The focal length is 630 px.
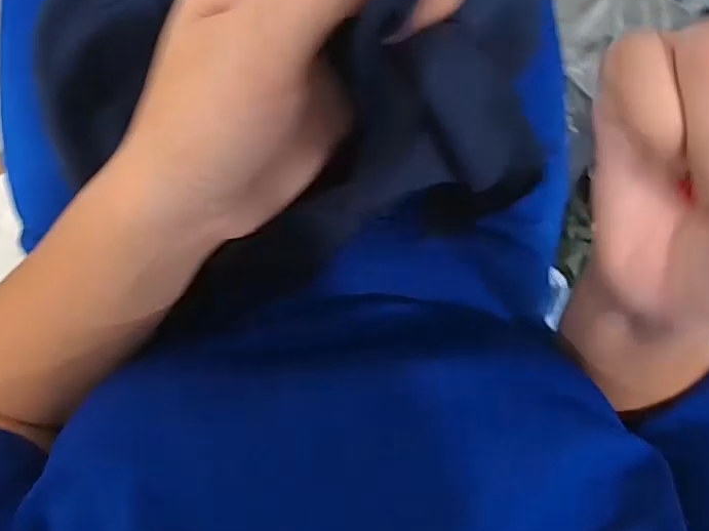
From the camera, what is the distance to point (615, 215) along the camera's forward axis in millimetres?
172

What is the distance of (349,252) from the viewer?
315mm

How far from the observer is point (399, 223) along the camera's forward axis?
1.078 ft

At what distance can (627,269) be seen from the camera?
6.85 inches
